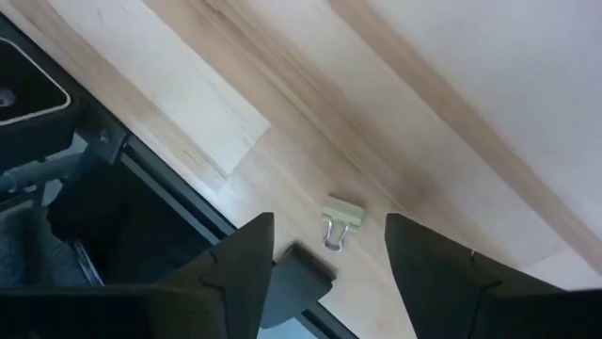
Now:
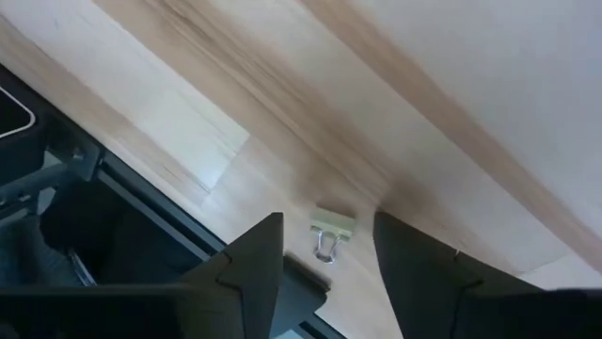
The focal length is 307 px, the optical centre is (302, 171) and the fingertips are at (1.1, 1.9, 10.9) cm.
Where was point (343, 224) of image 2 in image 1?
[353, 213]
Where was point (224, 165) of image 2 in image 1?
[243, 152]
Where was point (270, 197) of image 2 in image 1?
[284, 185]
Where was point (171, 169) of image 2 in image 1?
[192, 155]
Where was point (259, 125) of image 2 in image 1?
[279, 115]
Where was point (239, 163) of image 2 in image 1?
[257, 151]
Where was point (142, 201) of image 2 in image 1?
[161, 185]
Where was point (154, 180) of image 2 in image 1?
[175, 164]
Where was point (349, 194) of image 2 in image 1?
[360, 184]
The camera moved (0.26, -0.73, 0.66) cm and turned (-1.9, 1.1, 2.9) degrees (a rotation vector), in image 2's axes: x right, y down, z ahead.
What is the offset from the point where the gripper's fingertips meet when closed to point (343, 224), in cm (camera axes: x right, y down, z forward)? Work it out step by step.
In image 1: (353, 213)
Lens distortion: small
Without the rotation = (353, 213) rotated by (1.9, -1.1, -2.9) degrees = (349, 200)
Parallax in y = 200 - 224 = -24 px
Pixels from centre = 200 - 171 = 29 px
Depth = (focal length * move down - pixels from centre * move ahead) / parallax = (307 * (-0.73) - 29 * 0.66) / (-24) = (-224.11 - 19.14) / (-24) = -243.25 / (-24) = 10.1 cm
Right of the camera = (x - centre x) * depth / focal length = (343 - 302) * 10.1 / 307 = 1.3 cm
Down from the camera = (y - centre y) * depth / focal length = (224 - 171) * 10.1 / 307 = 1.7 cm
From the fingertips = (right, down, depth) - fingertips = (1.3, 1.7, 10.1) - (1.1, 1.9, 10.9) = (0.2, -0.2, -0.8) cm
Between the fingers? yes
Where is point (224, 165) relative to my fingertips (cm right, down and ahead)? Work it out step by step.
In image 1: (243, 152)
Lens distortion: small
Without the rotation = (243, 152) rotated by (1.9, -1.1, -2.9) degrees = (236, 145)
Parallax in y = 145 - 165 = -20 px
Pixels from centre = 145 - 171 = -26 px
Depth = (focal length * move down - pixels from centre * move ahead) / parallax = (307 * (-0.73) - (-26) * 0.66) / (-20) = (-224.11 - (-17.16)) / (-20) = -206.95 / (-20) = 10.3 cm
Right of the camera = (x - centre x) * depth / focal length = (224 - 302) * 10.3 / 307 = -2.6 cm
Down from the camera = (y - centre y) * depth / focal length = (165 - 171) * 10.3 / 307 = -0.2 cm
From the fingertips = (right, down, depth) - fingertips = (-2.6, -0.2, 10.3) - (1.1, 1.9, 10.9) = (-3.7, -2.1, -0.6) cm
Between the fingers? no
